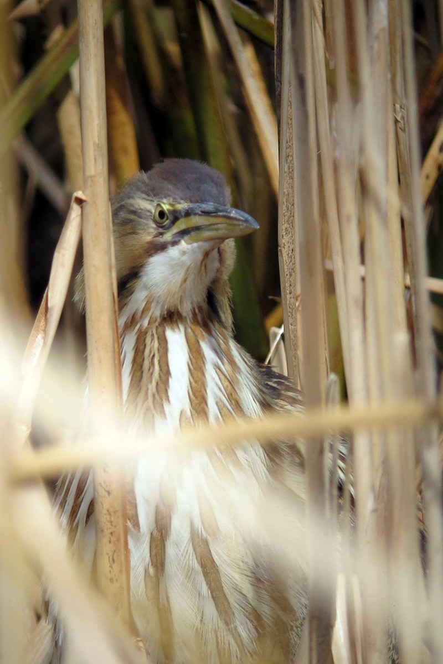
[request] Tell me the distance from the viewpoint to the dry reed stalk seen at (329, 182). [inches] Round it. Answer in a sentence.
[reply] The camera is separated from the dry reed stalk seen at (329, 182) by 24 in.
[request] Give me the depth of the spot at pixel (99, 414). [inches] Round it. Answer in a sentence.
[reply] The depth of the spot at pixel (99, 414) is 24 in.
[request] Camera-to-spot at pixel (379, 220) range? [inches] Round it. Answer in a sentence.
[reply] As far as I can tell, the spot at pixel (379, 220) is 24 in from the camera.
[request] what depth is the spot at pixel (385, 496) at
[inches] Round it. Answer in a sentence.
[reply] In this image, the depth of the spot at pixel (385, 496) is roughly 25 in.
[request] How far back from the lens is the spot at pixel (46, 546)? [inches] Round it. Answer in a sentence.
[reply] From the viewpoint of this photo, the spot at pixel (46, 546) is 22 in away.
